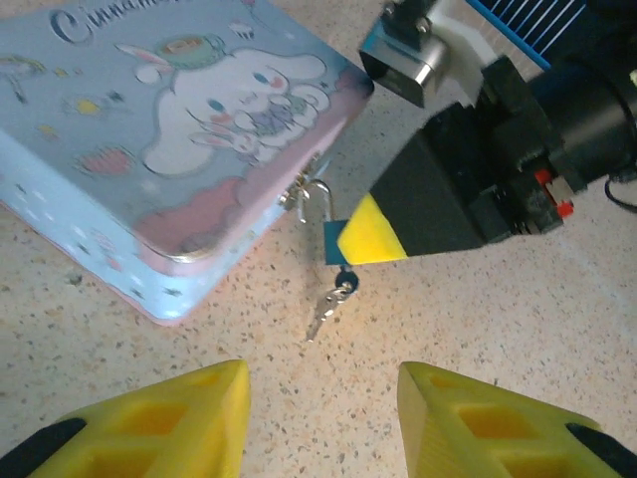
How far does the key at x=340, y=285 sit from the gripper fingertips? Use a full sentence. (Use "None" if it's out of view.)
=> Measured from the fingertips, the key at x=340, y=285 is 12.1 centimetres away.
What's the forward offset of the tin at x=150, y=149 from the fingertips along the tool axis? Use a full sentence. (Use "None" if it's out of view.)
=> Moving straight along its axis, the tool tip reaches the level of the tin at x=150, y=149 after 7.9 centimetres.
